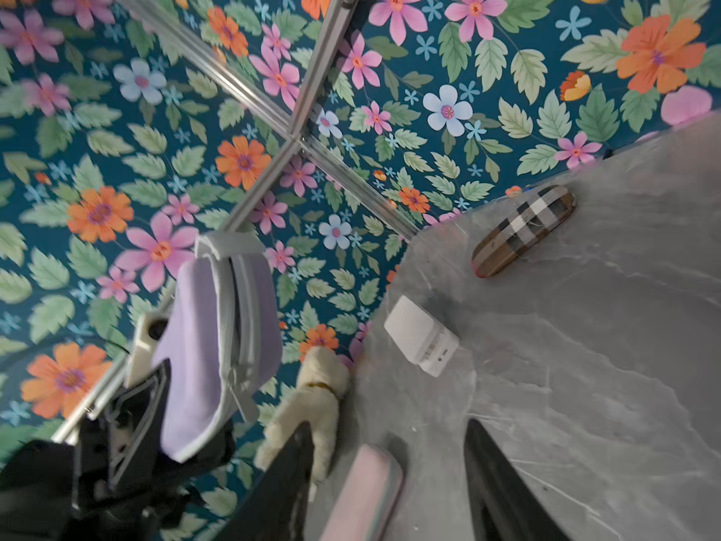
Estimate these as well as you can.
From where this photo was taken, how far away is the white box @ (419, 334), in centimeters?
43.9 centimeters

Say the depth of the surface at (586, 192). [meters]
0.384 meters

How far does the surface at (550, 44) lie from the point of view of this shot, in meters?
0.336 meters

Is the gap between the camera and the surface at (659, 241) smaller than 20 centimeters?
no

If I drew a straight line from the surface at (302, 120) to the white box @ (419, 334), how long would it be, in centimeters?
50.3 centimeters

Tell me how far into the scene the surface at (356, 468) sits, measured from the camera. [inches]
16.3 inches

